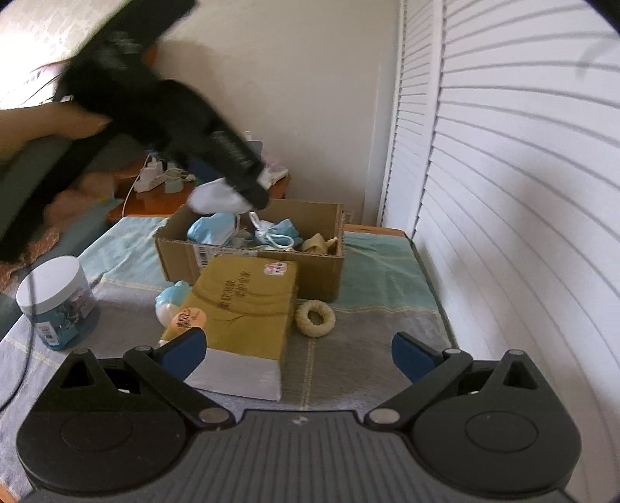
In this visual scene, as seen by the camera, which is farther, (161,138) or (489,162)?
(489,162)

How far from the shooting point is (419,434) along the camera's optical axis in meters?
0.048

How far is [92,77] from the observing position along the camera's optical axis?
0.077m

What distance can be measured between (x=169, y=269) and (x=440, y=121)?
43.9 centimetres

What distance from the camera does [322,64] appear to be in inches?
30.59

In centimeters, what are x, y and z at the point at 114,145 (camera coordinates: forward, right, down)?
(11.5, -9.4, -6.1)

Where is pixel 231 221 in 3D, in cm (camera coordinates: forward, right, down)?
(37.5, -9.2, -5.8)

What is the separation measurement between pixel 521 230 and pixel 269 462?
245mm

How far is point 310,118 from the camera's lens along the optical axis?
2.899 ft

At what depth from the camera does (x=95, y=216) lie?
72.2cm

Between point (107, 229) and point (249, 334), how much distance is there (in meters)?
0.752

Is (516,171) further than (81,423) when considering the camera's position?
Yes

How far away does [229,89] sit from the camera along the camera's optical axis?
2.767 ft

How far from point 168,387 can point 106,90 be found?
4.64 inches

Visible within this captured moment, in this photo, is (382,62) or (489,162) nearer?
(489,162)

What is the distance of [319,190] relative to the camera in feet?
3.360

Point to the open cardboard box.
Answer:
(252,247)

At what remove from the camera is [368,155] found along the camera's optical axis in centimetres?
93.1
